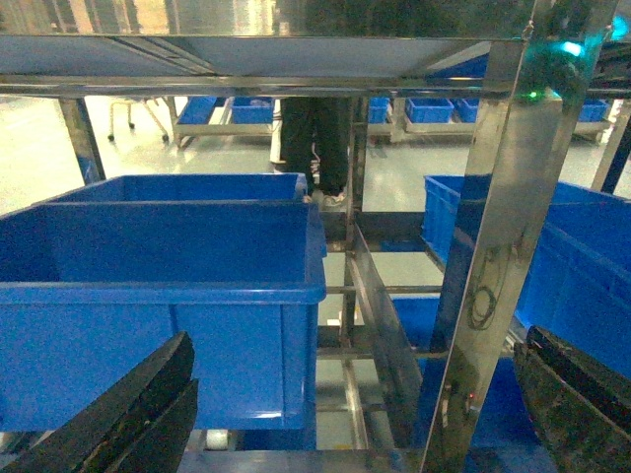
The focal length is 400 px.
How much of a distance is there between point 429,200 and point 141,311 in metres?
0.796

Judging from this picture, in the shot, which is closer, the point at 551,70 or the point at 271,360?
the point at 551,70

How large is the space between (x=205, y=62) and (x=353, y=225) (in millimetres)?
715

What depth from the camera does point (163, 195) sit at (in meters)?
0.947

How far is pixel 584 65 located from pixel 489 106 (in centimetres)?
4.4

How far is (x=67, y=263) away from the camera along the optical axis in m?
0.670

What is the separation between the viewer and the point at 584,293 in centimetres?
45.2

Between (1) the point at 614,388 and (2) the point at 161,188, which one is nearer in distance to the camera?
(1) the point at 614,388

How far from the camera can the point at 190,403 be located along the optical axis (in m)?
0.097

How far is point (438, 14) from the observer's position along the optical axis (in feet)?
0.560

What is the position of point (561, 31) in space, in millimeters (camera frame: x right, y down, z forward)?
(104, -95, 176)

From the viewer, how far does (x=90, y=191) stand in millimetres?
828

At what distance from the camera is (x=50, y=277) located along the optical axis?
65.8 cm

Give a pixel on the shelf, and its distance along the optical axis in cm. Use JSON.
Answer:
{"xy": [503, 227], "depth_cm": 22.9}

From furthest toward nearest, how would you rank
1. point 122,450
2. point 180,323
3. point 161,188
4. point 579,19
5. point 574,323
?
point 161,188
point 574,323
point 180,323
point 579,19
point 122,450

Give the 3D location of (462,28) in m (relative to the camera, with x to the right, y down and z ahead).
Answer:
(0.061, -0.097, 0.175)

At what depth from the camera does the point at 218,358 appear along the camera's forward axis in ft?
1.293

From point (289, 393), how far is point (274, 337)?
74 millimetres
